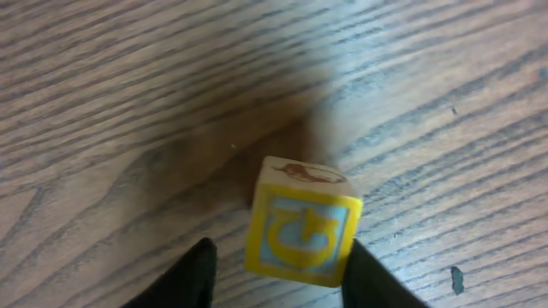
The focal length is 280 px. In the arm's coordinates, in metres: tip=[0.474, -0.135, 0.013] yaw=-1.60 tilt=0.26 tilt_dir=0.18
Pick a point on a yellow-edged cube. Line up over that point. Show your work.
Yellow-edged cube: at (305, 227)
Spot straight below the gripper: (272, 253)
Error right in the image ≈ 0.010 m
Error up in the image ≈ 0.016 m
Image right, in the arm's axes = (cos(yaw), sin(yaw)) = (cos(-1.60), sin(-1.60)) = (-0.029, -1.000)
Image up, in the arm's axes = (-sin(yaw), cos(yaw)) = (1.000, -0.029)
Move = error right × image right + error up × image up = 0.010 × (-0.029, -1.000) + 0.016 × (1.000, -0.029) = (0.016, -0.010) m
New position = tip + move = (0.474, -0.135) + (0.016, -0.010) = (0.490, -0.145) m
Distance to move = √(0.016² + (-0.010)²) = 0.019 m
Lined up to begin with (within 0.02 m)? 0.019 < 0.02, so yes
